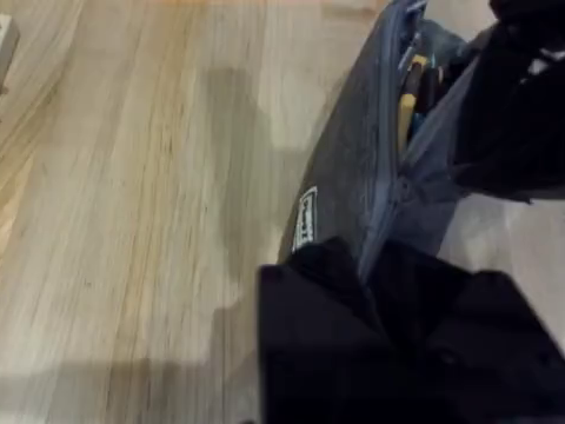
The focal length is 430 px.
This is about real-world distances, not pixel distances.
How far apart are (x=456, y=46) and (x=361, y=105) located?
0.139m

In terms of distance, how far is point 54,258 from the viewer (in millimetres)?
241

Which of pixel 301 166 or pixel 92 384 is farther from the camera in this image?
pixel 301 166

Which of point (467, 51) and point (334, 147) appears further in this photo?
point (467, 51)

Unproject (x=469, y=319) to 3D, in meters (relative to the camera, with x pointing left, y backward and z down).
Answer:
(-0.064, -0.151, 0.037)

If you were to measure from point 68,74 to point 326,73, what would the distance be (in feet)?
0.610

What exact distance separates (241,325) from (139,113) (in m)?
0.157

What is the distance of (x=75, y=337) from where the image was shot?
8.97 inches

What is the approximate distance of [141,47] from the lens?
307 millimetres

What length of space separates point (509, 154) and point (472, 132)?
0.021 meters

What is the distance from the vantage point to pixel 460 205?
310 mm

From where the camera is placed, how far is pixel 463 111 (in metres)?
0.180

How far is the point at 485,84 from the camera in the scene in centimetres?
16.8

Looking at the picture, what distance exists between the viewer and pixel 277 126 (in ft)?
0.998

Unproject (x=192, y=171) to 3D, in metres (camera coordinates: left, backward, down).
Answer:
(0.059, -0.279, -0.027)

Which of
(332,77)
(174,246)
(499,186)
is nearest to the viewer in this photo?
(499,186)

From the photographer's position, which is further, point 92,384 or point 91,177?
point 91,177

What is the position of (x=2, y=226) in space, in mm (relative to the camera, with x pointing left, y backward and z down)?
(164, -241, 9)

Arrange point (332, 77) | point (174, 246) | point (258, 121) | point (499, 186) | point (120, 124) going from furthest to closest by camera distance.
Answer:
point (332, 77)
point (258, 121)
point (120, 124)
point (174, 246)
point (499, 186)

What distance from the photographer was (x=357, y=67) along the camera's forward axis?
236 mm

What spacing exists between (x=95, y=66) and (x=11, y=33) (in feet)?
0.189

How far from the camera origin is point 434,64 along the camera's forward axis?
0.308 m

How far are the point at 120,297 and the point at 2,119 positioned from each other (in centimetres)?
14.2
